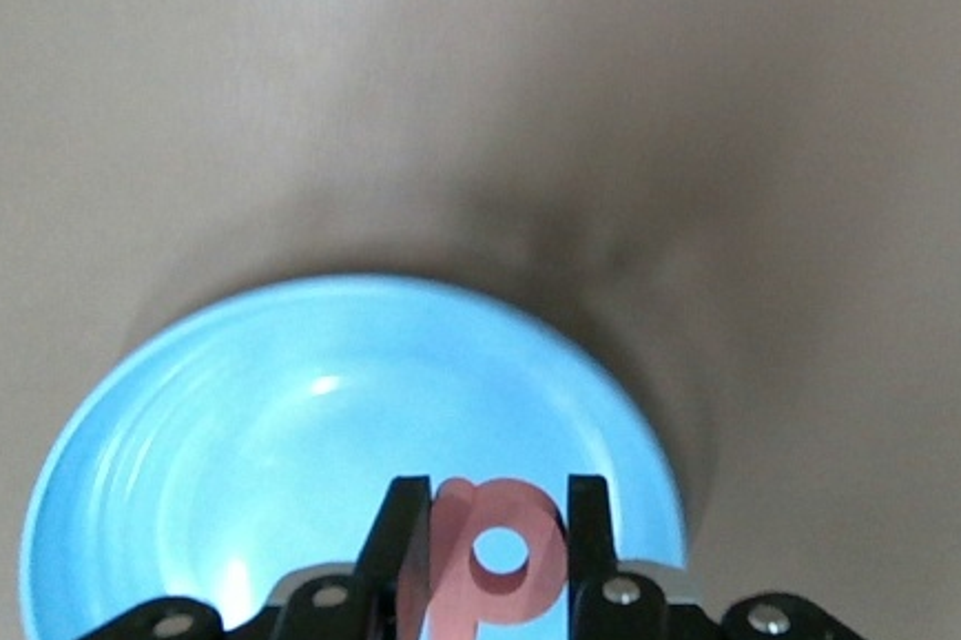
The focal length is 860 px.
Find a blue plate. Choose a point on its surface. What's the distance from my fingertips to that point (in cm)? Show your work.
Where the fingertips would meet: at (495, 524), depth ≈ 16.4 cm
Blue plate: at (235, 457), depth ≈ 26.9 cm
Ahead = object depth - fingertip depth = 26.9 - 16.4 = 10.5 cm
Right of the fingertips ≈ -8.8 cm
Down from the fingertips ≈ 1.9 cm
Total distance = √(ahead² + right² + down²) = √(10.5² + (-8.8)² + 1.9²) = 13.8 cm
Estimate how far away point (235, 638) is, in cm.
11.5
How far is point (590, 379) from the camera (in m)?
0.26
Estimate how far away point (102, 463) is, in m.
0.26
